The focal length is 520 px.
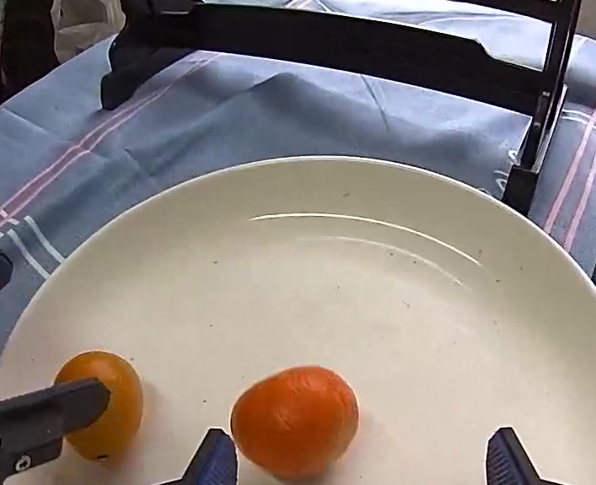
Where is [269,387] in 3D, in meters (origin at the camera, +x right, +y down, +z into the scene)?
(-0.010, 0.047, 0.164)

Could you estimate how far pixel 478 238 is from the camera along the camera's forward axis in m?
0.231

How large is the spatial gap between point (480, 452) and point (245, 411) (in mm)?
89

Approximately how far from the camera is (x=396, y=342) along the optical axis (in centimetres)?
21.4

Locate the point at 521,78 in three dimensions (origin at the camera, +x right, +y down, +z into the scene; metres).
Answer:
(0.137, -0.108, 0.296)

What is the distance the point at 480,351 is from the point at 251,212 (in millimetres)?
131

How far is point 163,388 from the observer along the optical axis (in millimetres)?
208

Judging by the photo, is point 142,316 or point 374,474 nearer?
point 374,474

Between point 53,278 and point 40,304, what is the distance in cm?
1.4

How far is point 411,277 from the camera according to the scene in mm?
236

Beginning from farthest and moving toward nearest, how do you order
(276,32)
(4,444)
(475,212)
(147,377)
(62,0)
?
(62,0) > (276,32) > (475,212) > (147,377) > (4,444)

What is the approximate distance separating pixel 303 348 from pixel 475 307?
78 millimetres

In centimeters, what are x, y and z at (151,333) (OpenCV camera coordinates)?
(-6.8, 4.0, 23.0)

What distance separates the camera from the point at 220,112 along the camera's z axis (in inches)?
14.20

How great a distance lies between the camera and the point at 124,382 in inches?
7.14

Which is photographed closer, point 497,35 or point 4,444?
point 4,444

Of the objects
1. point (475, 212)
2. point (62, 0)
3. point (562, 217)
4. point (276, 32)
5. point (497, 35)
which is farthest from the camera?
point (62, 0)

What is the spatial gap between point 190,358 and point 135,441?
44 mm

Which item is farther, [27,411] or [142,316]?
[142,316]

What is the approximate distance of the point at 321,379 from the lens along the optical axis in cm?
16.5

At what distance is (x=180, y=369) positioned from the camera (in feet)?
0.704

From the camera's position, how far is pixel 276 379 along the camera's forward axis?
0.167m

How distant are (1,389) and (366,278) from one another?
6.72 inches
